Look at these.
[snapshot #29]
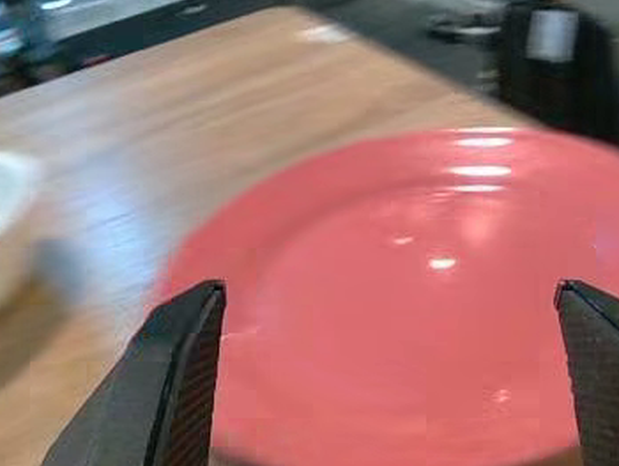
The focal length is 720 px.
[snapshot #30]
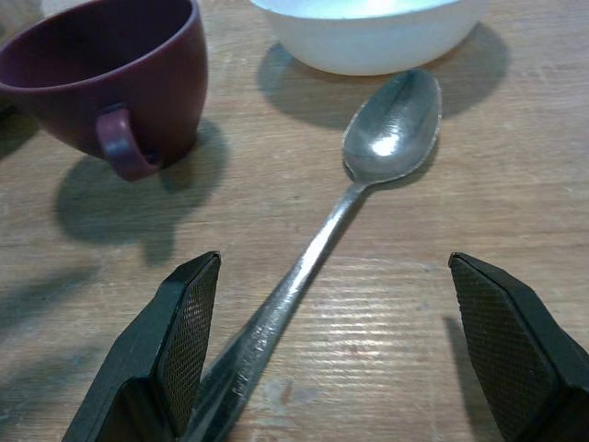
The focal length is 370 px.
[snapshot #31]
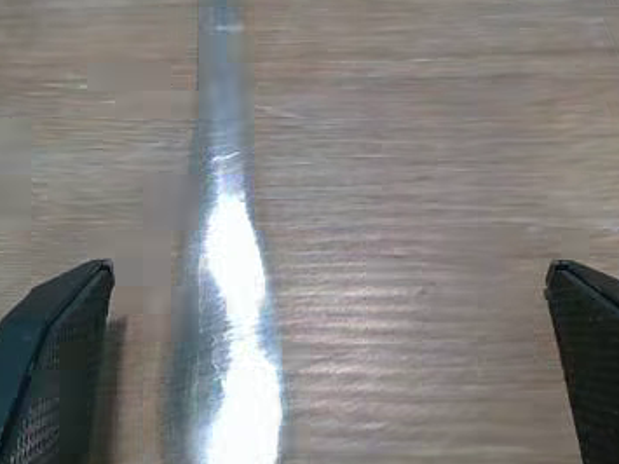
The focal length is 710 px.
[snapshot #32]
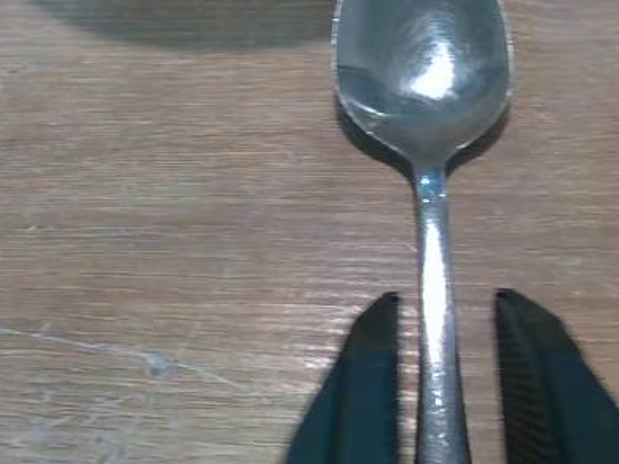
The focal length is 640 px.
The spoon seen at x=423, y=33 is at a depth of 0.123m.
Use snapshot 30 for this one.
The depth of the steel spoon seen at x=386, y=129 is 0.167m.
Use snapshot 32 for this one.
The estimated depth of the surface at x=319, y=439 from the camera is 0.073m.
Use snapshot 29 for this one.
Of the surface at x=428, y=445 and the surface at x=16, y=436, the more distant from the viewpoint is the surface at x=16, y=436.
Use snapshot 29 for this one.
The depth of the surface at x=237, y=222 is 0.314m.
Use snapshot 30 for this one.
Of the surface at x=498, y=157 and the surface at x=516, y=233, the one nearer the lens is the surface at x=516, y=233.
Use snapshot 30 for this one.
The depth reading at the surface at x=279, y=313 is 0.133m.
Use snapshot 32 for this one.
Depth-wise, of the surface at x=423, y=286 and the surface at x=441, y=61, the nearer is the surface at x=423, y=286.
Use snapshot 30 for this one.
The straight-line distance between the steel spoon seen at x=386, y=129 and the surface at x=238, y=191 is 0.074m.
